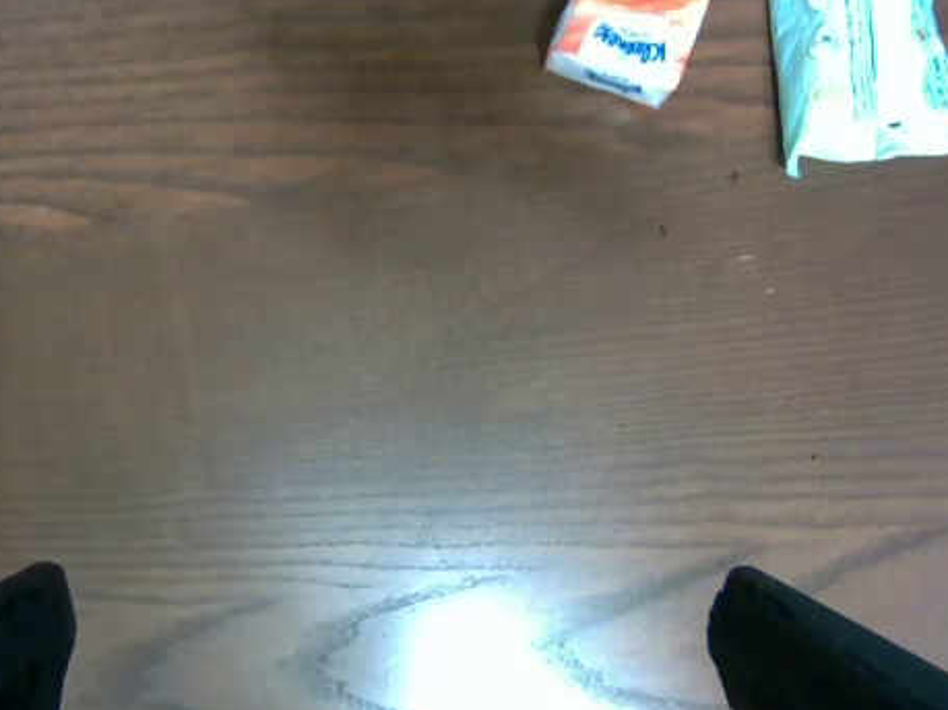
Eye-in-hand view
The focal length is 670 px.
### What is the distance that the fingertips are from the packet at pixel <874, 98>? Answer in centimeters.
I'd put it at 30.1 cm.

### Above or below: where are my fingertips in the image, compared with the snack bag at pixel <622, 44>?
The fingertips appear below the snack bag at pixel <622, 44> in the image.

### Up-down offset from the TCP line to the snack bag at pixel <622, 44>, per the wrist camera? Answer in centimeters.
About 7.1 cm up.

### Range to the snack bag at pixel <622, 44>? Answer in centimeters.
The camera is 26.6 cm from the snack bag at pixel <622, 44>.

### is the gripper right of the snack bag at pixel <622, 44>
Nope

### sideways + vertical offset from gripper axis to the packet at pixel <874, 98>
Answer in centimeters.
The alignment correction needed for the packet at pixel <874, 98> in gripper coordinates is 19.8 cm right and 5.2 cm up.

